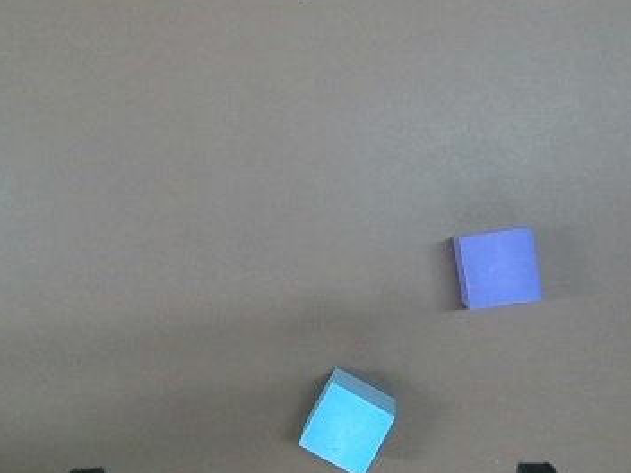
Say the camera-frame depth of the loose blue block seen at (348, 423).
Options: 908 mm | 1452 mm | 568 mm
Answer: 568 mm
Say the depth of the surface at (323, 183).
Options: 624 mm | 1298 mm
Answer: 624 mm
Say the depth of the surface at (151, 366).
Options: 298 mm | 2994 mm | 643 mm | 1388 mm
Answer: 643 mm
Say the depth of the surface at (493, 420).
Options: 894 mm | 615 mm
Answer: 615 mm
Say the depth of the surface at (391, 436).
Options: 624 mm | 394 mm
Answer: 624 mm
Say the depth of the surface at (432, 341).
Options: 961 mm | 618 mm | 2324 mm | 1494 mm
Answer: 618 mm
